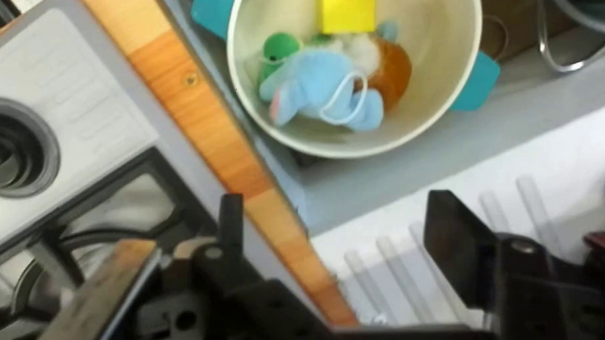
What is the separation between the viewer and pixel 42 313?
0.23 m

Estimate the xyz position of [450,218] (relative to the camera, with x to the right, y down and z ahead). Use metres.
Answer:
(0.041, 0.014, 0.142)

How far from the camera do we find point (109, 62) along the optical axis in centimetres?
20.0

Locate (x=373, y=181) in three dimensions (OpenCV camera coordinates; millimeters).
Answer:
(39, 7, 272)

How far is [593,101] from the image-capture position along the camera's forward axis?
9.29 inches

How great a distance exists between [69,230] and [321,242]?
124 mm

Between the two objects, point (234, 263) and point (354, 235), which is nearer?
point (234, 263)

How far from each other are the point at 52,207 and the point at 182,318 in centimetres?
15.4

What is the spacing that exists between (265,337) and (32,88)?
0.550 feet

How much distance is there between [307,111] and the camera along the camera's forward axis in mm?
239

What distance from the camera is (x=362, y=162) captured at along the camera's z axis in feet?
0.96

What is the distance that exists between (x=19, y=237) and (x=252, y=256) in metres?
0.11

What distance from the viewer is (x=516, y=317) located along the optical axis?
97 millimetres

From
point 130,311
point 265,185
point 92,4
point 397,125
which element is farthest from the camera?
point 397,125

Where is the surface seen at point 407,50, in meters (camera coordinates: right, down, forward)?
(0.059, -0.068, 0.282)

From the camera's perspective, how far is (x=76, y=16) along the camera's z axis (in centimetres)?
19.4

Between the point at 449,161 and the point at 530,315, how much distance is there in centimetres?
16.1

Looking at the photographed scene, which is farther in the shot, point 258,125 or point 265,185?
point 258,125

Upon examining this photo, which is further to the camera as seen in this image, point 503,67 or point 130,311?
point 503,67

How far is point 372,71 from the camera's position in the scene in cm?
26.4

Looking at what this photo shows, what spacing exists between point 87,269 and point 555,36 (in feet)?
0.90

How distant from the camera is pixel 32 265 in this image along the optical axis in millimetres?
220

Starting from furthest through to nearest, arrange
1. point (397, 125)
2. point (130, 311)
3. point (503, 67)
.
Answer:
point (503, 67), point (397, 125), point (130, 311)
